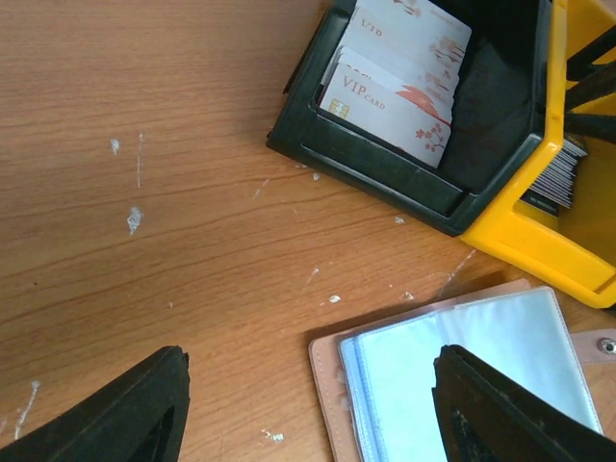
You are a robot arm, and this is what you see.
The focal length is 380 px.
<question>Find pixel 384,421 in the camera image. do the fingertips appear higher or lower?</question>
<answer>In the camera image, the fingertips appear higher than pixel 384,421.</answer>
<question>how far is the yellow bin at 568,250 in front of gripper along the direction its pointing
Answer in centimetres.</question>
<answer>12.5 cm from the fingertips.</answer>
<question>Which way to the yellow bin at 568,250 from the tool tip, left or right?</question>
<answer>Right, as far as I can tell.</answer>
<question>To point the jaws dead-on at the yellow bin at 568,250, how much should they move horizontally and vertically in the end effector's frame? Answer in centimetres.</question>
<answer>Move the gripper 15.3 cm right and 3.1 cm down.</answer>
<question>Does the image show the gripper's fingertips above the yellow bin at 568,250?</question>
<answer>No.</answer>
